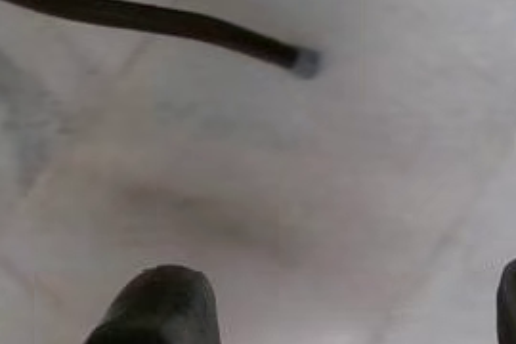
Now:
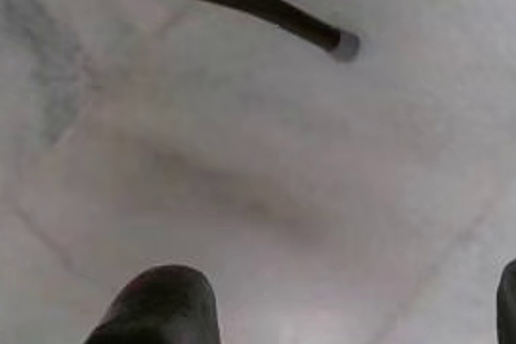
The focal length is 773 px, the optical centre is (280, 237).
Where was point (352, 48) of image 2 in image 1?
[314, 65]
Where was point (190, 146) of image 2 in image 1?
[163, 178]
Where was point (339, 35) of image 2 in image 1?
[299, 53]
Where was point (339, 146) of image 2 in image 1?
[311, 163]
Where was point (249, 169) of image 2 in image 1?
[223, 195]
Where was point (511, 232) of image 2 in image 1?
[494, 231]
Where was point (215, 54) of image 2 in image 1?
[179, 85]
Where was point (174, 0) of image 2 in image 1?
[136, 37]
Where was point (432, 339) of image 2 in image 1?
out of view
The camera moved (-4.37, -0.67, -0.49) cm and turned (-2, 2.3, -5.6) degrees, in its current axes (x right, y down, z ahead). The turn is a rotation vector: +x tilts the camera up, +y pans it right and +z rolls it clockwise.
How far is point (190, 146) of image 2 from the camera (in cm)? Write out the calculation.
Match in image 1: (163, 178)
Lens distortion: small
Without the rotation = (163, 178) rotated by (2, -2.3, 5.6) degrees = (138, 138)
Parallax in x = 138 - 190 = -52 px
Pixels from centre = 138 - 280 = -142 px
Depth = (focal length · move right - pixels from centre · move ahead) / parallax = (773 · (-4.37) - (-142) · (-0.49)) / (-52) = (-3378.01 - 69.58) / (-52) = -3447.59 / (-52) = 66.3 cm
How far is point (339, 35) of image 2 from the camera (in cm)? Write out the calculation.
Match in image 1: (299, 53)
Lens distortion: small
Without the rotation = (299, 53) rotated by (2, -2.3, 5.6) degrees = (287, 26)
Parallax in x = 287 - 339 = -52 px
Pixels from centre = 287 - 280 = 7 px
Depth = (focal length · move right - pixels from centre · move ahead) / parallax = (773 · (-4.37) - 7 · (-0.49)) / (-52) = (-3378.01 - (-3.43)) / (-52) = -3374.58 / (-52) = 64.9 cm
